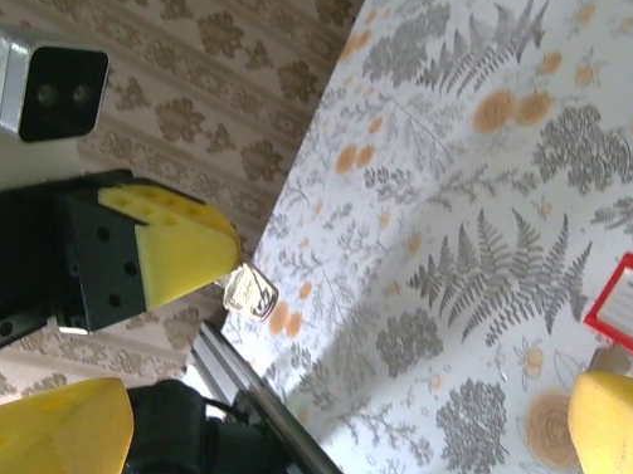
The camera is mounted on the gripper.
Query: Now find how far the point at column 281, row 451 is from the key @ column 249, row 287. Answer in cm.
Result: Approximately 30.7 cm.
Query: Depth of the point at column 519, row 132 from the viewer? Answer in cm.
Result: 36.8 cm or so.
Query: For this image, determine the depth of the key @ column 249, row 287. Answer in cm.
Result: Its depth is about 21.1 cm.
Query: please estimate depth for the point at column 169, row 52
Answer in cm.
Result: That's 69.3 cm.
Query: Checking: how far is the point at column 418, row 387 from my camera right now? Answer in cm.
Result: 36.4 cm, roughly.
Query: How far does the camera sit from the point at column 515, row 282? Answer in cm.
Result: The point at column 515, row 282 sits about 32.4 cm away.
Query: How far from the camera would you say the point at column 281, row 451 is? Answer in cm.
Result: Roughly 46.2 cm from the viewpoint.
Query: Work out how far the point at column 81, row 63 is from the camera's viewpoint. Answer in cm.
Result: About 20.9 cm from the camera.
